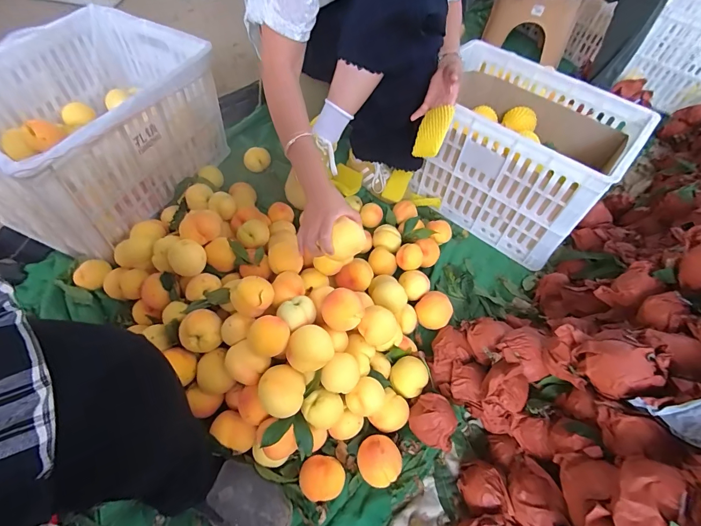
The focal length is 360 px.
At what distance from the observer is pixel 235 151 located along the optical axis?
3.632 feet

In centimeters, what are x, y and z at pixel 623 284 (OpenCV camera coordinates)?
(52.0, 4.1, 68.5)

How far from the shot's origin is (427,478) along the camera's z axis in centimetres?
63.7

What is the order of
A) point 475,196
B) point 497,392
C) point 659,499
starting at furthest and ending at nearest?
point 475,196
point 497,392
point 659,499

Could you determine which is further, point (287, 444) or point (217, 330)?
point (217, 330)

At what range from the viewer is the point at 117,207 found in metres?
0.800

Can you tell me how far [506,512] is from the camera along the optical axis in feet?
1.846

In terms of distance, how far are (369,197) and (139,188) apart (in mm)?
583

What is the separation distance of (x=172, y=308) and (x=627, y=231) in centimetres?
107.4

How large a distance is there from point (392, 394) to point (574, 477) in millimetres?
289

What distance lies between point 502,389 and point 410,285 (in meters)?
0.292

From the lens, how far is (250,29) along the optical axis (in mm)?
876

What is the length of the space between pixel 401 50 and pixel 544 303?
632mm

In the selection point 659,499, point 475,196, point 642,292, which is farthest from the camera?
point 475,196

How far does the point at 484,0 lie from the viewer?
1.956 metres

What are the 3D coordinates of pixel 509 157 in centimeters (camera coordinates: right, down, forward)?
(35.4, -23.5, 80.1)

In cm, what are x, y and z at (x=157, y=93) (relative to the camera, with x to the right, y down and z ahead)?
(-39.1, -34.4, 72.8)

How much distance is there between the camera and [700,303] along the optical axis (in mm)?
594

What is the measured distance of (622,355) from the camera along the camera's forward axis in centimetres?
51.3

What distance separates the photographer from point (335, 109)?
0.741 m

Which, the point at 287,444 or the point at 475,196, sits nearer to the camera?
the point at 287,444

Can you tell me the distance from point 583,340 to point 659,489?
209 mm

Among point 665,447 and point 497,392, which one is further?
point 497,392
